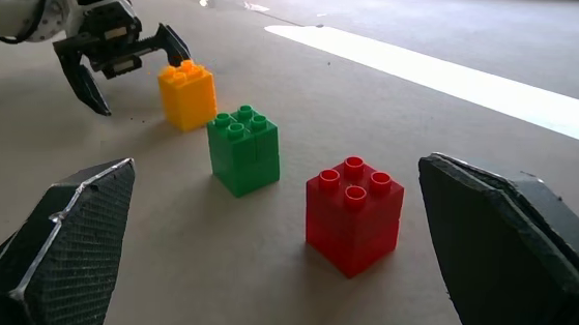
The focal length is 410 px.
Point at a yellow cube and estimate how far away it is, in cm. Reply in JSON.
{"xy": [189, 95], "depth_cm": 29.1}
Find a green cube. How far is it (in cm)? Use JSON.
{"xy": [243, 150], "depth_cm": 22.1}
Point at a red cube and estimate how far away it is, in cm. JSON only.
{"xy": [354, 212], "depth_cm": 16.3}
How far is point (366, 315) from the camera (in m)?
0.161
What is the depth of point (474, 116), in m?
0.285
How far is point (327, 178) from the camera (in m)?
0.186
